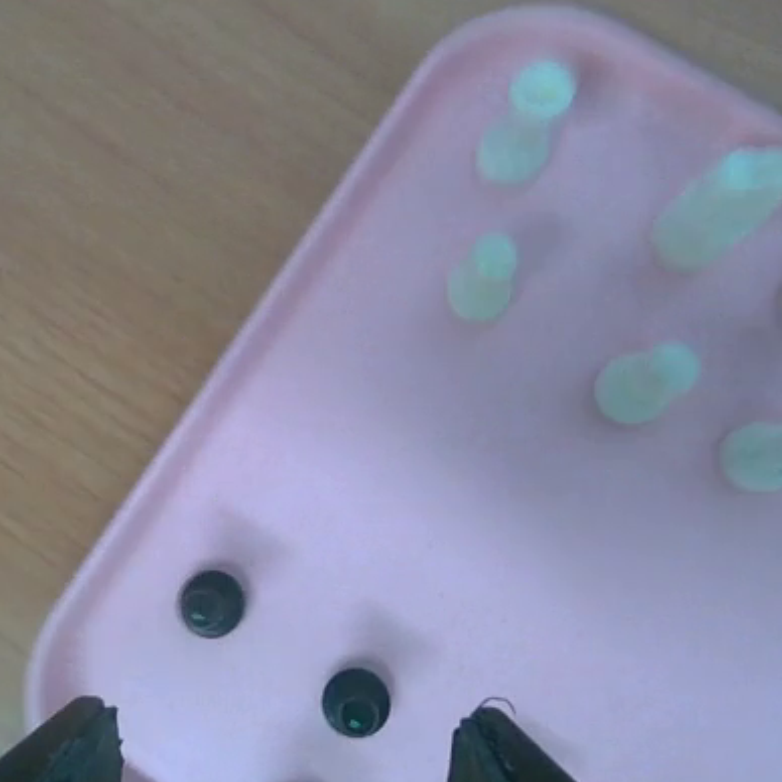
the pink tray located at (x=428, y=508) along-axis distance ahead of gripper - 9.4 centimetres
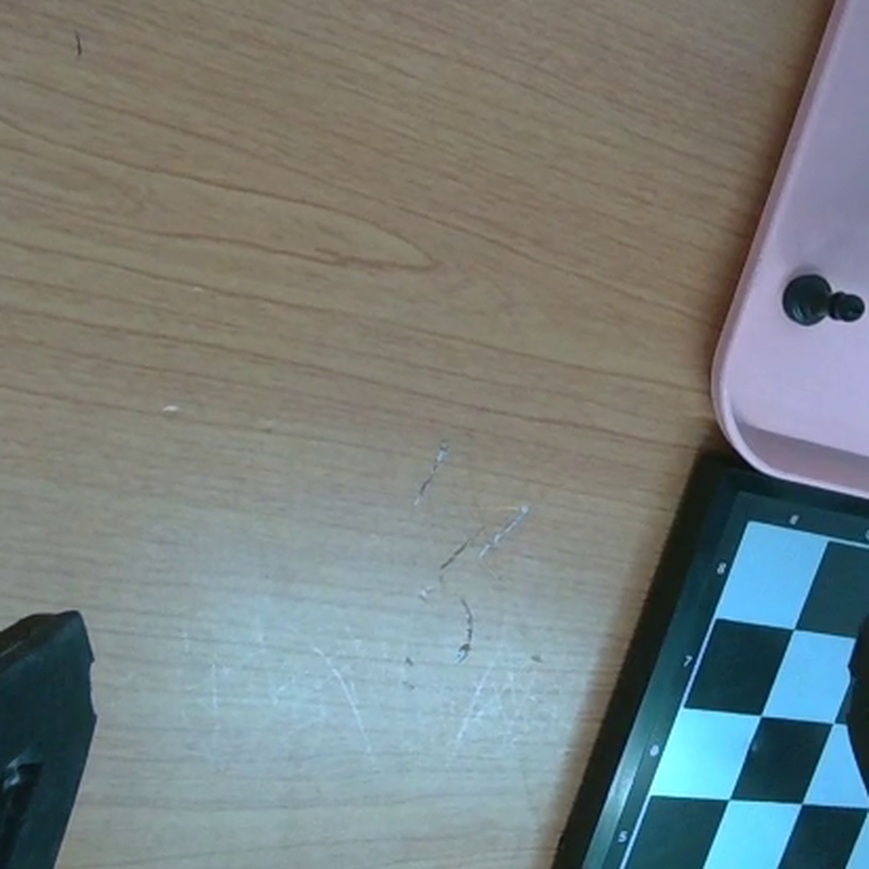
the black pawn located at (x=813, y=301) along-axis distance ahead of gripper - 16.1 centimetres
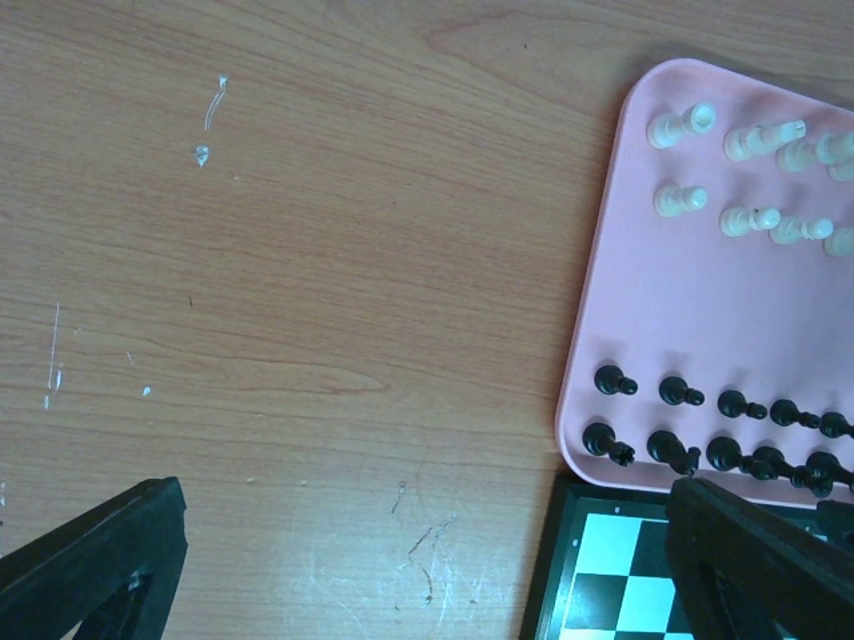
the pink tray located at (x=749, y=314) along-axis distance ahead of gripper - 19.6 centimetres
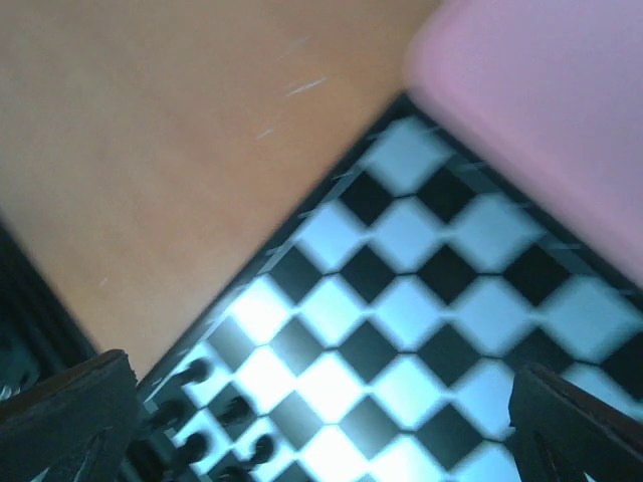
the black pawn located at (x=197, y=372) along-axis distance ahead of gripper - 12.7 centimetres
